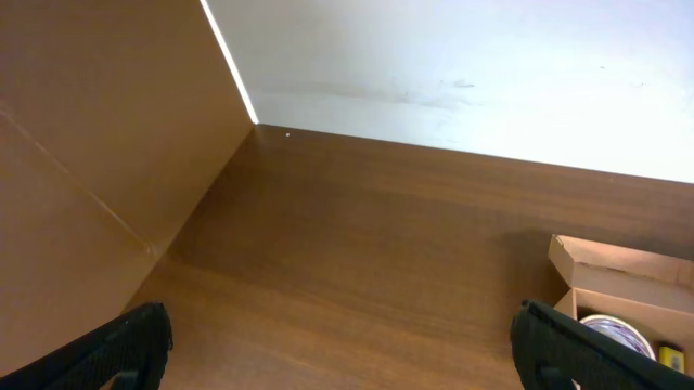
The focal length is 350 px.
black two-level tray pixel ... Not found.
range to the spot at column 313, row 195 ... 77 centimeters.
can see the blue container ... No.
